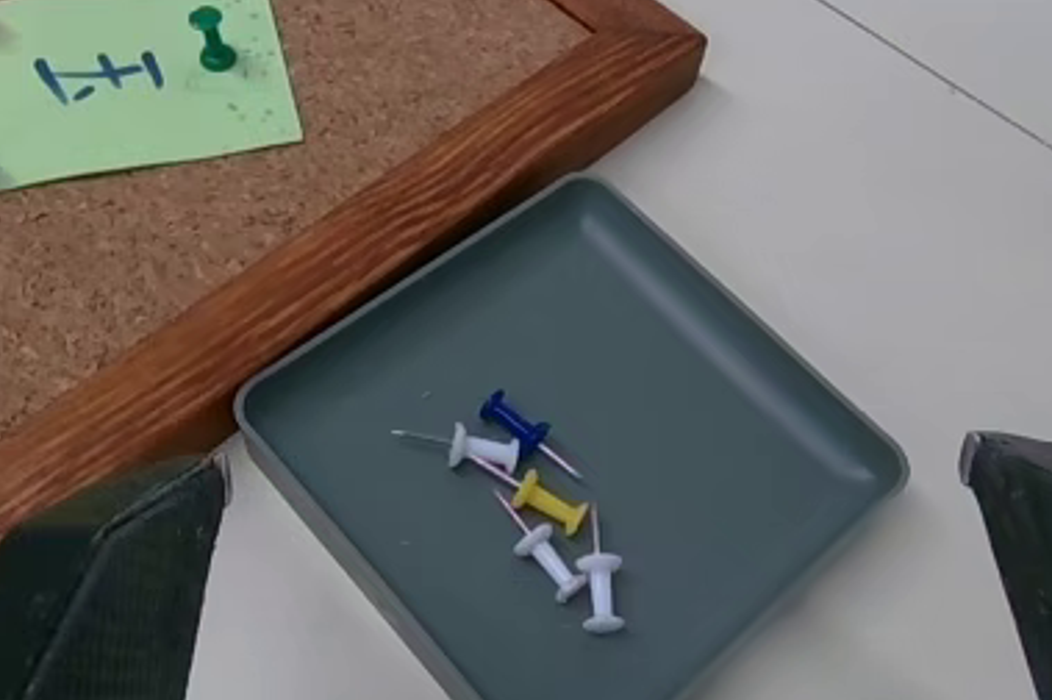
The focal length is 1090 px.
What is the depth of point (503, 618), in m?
0.193
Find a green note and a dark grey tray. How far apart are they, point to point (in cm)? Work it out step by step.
Green note: at (98, 81), depth ≈ 22.6 cm
Dark grey tray: at (734, 395), depth ≈ 22.1 cm
Difference in the image plane ≈ 14.6 cm
Depth difference = 22.6 - 22.1 = 0.5 cm
Total distance = √(difference in the image plane² + depth difference²) = √(14.6² + 0.5²) = 14.6 cm
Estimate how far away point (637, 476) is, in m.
0.210
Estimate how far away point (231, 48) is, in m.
0.232
